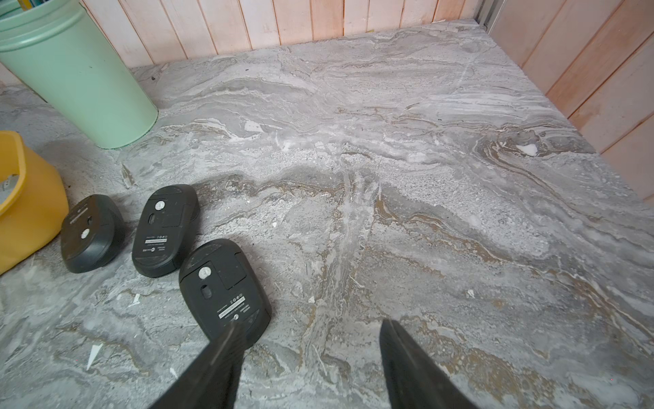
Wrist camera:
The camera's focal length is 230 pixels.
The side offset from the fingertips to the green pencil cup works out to 29.4 cm left.
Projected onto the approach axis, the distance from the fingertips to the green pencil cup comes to 23.7 cm.
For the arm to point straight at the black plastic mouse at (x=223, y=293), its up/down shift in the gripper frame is 6.8 cm down.
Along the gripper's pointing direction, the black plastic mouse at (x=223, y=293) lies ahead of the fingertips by 8.2 cm.
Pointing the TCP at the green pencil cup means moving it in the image up.
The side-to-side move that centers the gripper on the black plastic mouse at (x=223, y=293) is 8.0 cm left.
